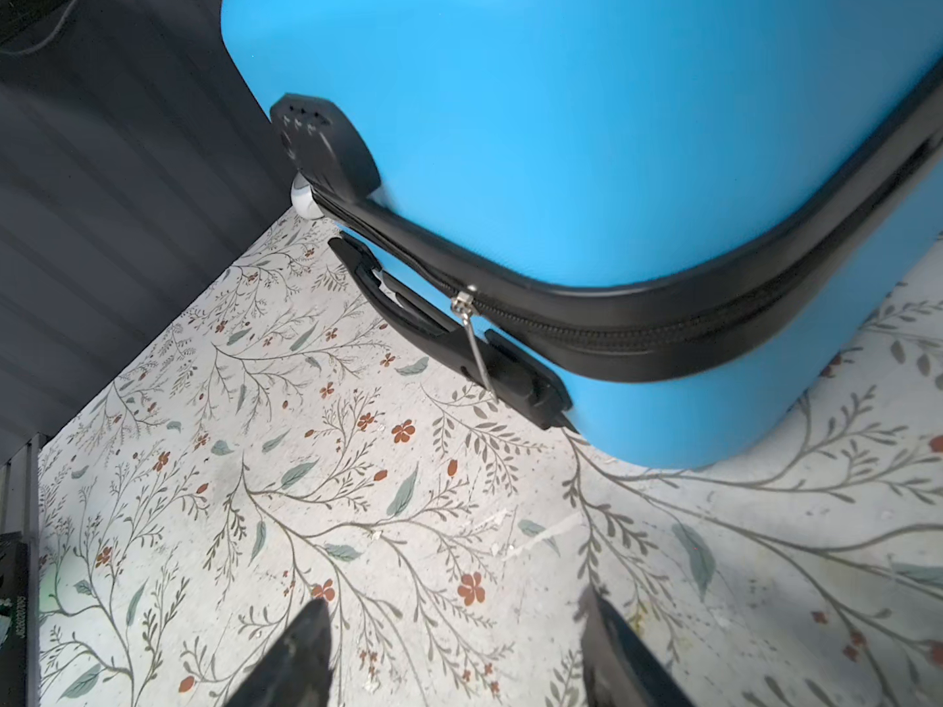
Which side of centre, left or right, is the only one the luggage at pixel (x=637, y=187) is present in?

right

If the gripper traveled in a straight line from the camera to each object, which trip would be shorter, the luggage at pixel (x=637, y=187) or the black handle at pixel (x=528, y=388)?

the luggage

